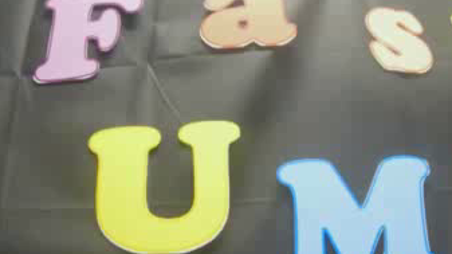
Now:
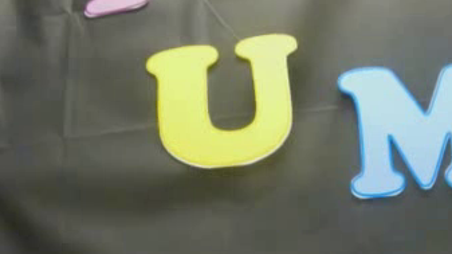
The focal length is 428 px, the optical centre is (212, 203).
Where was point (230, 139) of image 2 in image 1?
[166, 226]
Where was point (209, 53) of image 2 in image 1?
[153, 135]
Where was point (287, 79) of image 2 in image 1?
[227, 169]
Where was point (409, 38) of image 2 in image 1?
[352, 128]
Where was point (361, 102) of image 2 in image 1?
[299, 195]
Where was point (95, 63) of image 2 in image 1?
[38, 134]
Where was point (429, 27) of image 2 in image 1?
[373, 117]
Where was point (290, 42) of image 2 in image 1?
[233, 130]
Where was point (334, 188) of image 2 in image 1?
out of view
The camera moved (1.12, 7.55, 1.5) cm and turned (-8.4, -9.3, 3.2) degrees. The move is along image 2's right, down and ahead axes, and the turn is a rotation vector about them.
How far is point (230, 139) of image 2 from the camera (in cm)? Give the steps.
Same point in image 1: (166, 226)
Lens distortion: too large to triangulate
Depth ≈ 93.5 cm
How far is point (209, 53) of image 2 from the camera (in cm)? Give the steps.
Same point in image 1: (153, 135)
Lens distortion: too large to triangulate
Depth ≈ 96.3 cm
